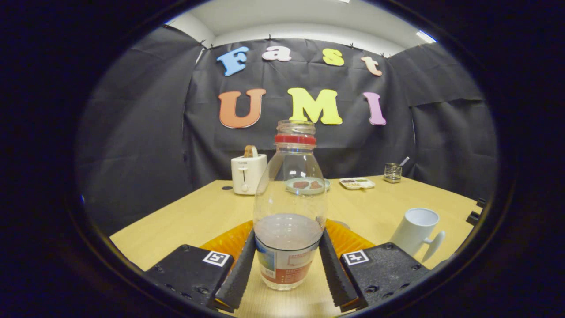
distance the wooden table at column 194, row 212 and the point at column 220, row 131
Use centimetres. No need to be exact. Answer in a sentence.
Answer: The distance of the wooden table at column 194, row 212 from the point at column 220, row 131 is about 62cm.
So how far away from us is the white toaster in this picture? Use centimetres. No need to be exact. Answer in a sentence.
Answer: As far as I can tell, the white toaster is 54cm from the camera.
Tell me how far into the scene the point at column 288, row 150 sits, measured from the camera. Use centimetres. No need to be exact. Answer in a sentence.
Answer: The point at column 288, row 150 sits 10cm from the camera.
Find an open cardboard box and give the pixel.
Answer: There isn't an open cardboard box in this view.
